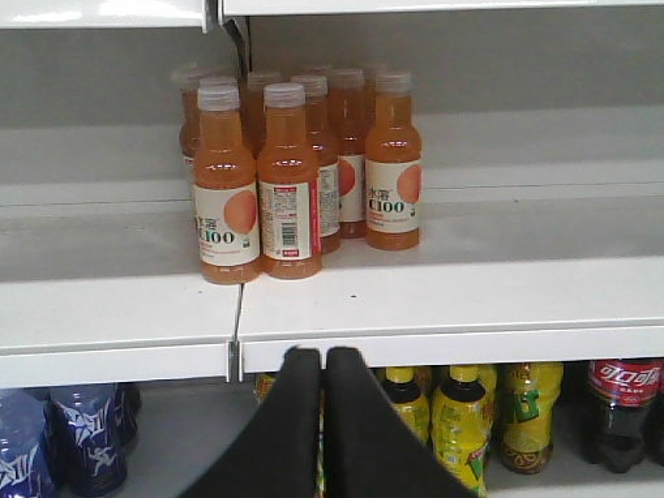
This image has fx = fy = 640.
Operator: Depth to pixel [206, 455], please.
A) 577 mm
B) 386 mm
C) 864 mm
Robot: C
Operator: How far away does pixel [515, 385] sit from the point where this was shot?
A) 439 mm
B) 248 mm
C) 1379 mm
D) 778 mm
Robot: D
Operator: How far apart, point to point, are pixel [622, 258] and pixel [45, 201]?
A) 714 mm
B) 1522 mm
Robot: A
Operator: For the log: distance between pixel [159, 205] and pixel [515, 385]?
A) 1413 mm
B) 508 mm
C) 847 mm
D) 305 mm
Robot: B
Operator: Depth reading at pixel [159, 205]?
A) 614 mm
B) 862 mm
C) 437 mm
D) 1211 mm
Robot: B
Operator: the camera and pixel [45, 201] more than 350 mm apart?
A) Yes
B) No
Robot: A
